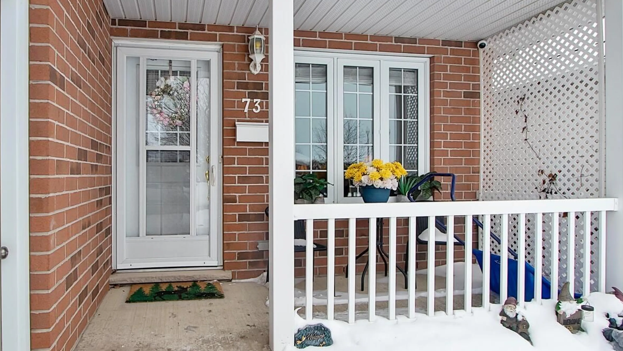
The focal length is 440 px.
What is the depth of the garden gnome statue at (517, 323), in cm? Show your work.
Endpoints: (507, 297), (532, 343)
Real size ≈ 34.0 cm
Size in the image = sqrt((532 - 507)^2 + (343 - 297)^2) = 52 px
Depth = focal length * real size / size in the image = 440 * 34.0 / 52 = 287.7 cm
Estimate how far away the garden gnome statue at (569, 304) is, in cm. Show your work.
Endpoints: (569, 283), (567, 329)
Real size ≈ 30.1 cm
Size in the image = sqrt((569 - 567)^2 + (329 - 283)^2) = 46 px
Depth = focal length * real size / size in the image = 440 * 30.1 / 46 = 287.9 cm
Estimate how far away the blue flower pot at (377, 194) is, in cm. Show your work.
Endpoints: (359, 192), (391, 192)
Real size ≈ 23.4 cm
Size in the image = 391 - 359 = 32 px
Depth = focal length * real size / size in the image = 440 * 23.4 / 32 = 321.8 cm
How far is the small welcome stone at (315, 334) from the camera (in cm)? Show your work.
Endpoints: (294, 337), (331, 334)
Real size ≈ 21.9 cm
Size in the image = sqrt((331 - 294)^2 + (337 - 334)^2) = 37 px
Depth = focal length * real size / size in the image = 440 * 21.9 / 37 = 260.4 cm
